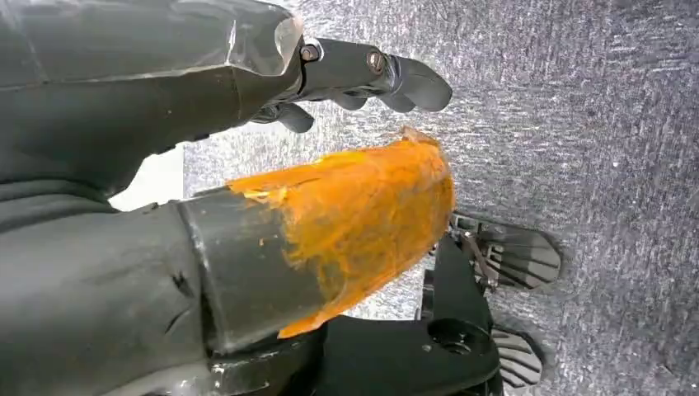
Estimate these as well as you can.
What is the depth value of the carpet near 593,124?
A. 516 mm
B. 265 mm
A. 516 mm
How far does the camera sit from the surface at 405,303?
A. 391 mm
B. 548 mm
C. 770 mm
C. 770 mm
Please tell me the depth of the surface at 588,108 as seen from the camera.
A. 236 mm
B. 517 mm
B. 517 mm
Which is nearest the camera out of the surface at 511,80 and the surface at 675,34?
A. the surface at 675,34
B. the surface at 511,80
A. the surface at 675,34
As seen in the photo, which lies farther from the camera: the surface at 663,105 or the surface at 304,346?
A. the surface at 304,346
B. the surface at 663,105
B. the surface at 663,105
